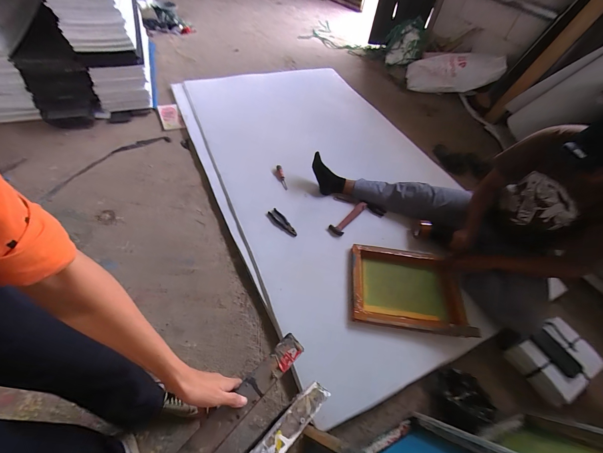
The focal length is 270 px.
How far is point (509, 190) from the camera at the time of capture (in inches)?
49.00

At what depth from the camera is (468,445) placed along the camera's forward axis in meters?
0.67

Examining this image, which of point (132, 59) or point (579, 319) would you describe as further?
point (132, 59)

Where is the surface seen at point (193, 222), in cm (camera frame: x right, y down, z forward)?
(-53.6, -2.1, 131.9)

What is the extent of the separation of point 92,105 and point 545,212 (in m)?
2.45

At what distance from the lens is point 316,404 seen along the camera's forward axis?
1.391 ft

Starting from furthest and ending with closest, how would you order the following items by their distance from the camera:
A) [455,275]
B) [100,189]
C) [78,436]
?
[100,189], [455,275], [78,436]

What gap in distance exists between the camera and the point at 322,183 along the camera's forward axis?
151.9 cm

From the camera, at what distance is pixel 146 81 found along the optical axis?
1.68 m

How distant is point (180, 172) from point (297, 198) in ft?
2.23

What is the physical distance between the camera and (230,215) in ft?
4.36

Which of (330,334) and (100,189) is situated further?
(100,189)

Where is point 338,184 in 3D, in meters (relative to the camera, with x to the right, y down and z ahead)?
(0.207, -0.231, 1.469)

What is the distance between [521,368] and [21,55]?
284.2 centimetres

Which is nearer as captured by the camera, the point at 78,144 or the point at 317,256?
the point at 317,256

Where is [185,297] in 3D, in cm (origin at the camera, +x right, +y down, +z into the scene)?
(-47.2, 28.9, 108.8)

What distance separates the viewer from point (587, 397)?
3.366 ft

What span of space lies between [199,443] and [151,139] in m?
1.68

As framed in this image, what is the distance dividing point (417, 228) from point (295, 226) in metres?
0.62

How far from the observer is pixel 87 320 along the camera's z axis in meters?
0.32

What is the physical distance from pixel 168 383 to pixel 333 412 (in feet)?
2.29

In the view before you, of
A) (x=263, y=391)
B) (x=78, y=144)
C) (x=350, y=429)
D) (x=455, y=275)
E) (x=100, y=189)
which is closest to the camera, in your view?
(x=263, y=391)

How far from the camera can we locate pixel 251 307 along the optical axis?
1.09 metres
